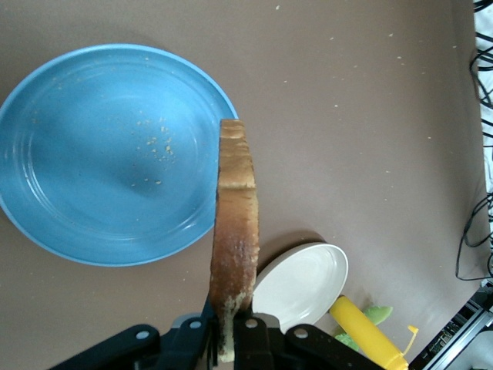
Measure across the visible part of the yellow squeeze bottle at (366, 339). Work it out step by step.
Physical size ≈ 4.6 cm
Opposite edges: (360, 346), (378, 328)
Size in the image = √((378 − 360)² + (346 − 328)²) = 25 px
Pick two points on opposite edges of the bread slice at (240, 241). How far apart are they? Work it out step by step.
Physical size ≈ 1.8 cm
Opposite edges: (214, 239), (258, 243)
Size in the image = √((258 − 214)² + (243 − 239)²) = 44 px
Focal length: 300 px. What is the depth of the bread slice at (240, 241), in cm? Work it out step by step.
Distance = focal length × physical size / size in the image = 300 × 1.8 / 44 = 12.3 cm
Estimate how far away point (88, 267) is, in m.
0.304
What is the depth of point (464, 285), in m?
1.024
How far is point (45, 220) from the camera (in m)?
0.249
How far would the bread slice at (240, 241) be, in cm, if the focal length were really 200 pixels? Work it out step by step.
Distance = focal length × physical size / size in the image = 200 × 1.8 / 44 = 8.2 cm
